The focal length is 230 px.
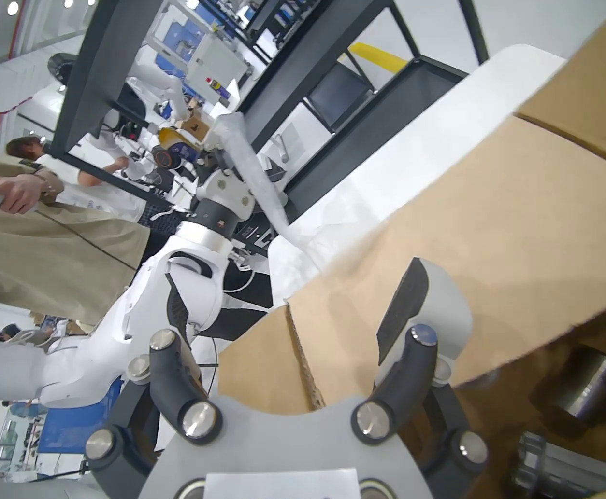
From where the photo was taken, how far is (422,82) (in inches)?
28.16

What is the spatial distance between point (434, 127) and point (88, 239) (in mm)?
777

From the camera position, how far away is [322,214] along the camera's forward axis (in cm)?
49.6

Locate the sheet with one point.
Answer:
[256, 175]

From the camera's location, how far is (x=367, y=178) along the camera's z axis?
444 millimetres

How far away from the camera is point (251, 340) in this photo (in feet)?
0.802

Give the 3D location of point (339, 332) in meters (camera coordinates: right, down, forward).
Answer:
(0.029, 0.068, 0.187)

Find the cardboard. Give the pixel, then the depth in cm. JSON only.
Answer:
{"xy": [478, 213], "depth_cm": 14.6}

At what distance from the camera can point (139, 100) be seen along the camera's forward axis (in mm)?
1142

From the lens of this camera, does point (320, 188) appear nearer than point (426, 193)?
No

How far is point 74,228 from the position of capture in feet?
1.742

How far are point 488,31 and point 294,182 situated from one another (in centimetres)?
122.6

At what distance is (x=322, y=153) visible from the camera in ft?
3.006

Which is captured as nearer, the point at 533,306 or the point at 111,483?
the point at 111,483

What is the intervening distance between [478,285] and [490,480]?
0.186 metres

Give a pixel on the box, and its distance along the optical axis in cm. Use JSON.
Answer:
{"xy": [524, 292], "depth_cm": 11.9}

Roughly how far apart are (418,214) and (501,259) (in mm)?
60

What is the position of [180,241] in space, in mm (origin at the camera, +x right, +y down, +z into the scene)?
(-145, -7, 276)

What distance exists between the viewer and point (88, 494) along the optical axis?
0.983ft

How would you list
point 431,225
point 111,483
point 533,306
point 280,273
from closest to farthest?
point 111,483, point 533,306, point 431,225, point 280,273
